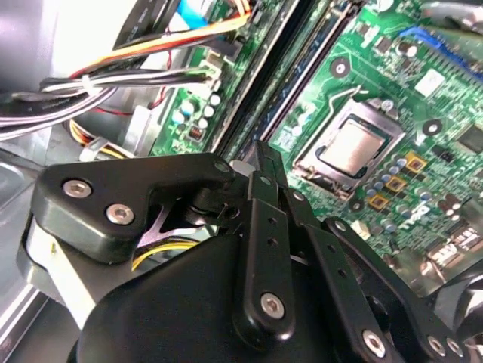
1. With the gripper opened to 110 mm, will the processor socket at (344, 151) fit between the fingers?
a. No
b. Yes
b
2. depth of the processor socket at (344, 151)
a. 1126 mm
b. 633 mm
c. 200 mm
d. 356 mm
c
